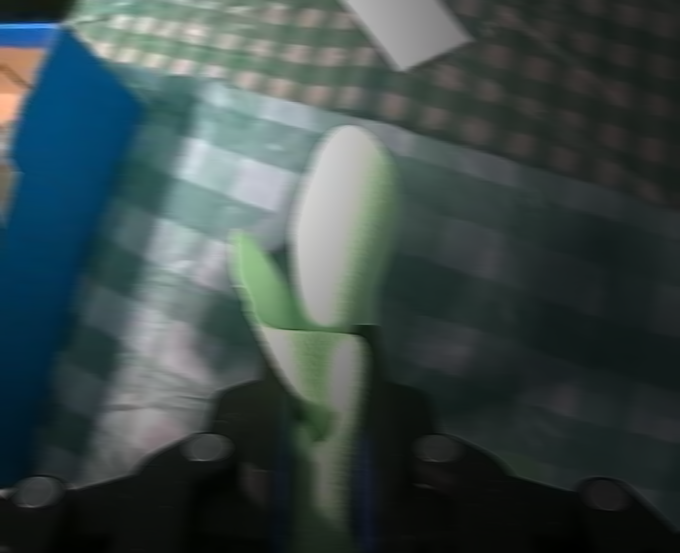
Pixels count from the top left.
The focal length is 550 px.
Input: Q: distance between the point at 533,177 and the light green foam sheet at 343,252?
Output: 23.7 cm
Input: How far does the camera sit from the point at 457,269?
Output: 31.2 cm
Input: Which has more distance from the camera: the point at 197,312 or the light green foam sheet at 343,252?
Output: The point at 197,312
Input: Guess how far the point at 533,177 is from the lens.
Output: 31.3 cm
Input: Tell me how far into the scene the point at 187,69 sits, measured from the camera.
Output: 78.8 cm
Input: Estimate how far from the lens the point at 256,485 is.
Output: 7.4 cm
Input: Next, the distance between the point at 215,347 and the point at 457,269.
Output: 15.2 cm
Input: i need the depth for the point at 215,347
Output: 32.9 cm
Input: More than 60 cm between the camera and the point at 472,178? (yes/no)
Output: No
